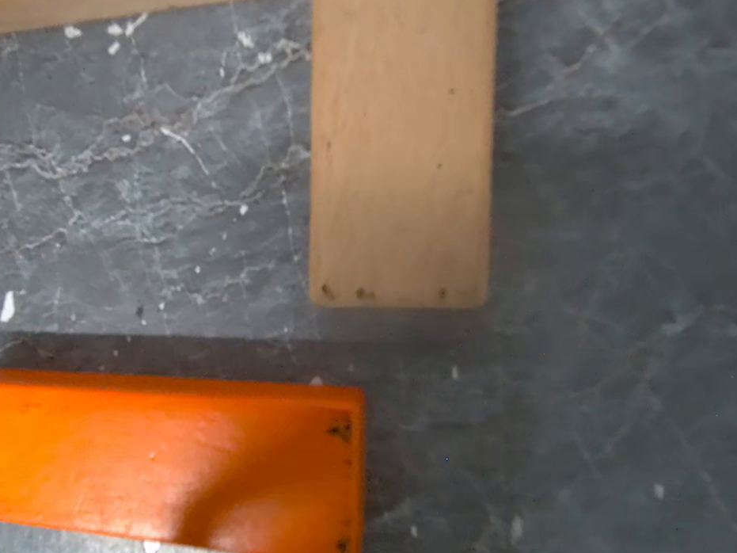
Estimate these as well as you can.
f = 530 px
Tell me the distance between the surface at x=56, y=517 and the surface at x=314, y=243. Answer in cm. 7.3
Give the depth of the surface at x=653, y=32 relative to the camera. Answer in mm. 103
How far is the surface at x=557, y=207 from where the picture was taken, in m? 0.105
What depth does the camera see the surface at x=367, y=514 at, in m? 0.108
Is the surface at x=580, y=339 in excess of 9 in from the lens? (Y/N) N
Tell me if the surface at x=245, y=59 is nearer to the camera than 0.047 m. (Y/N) N
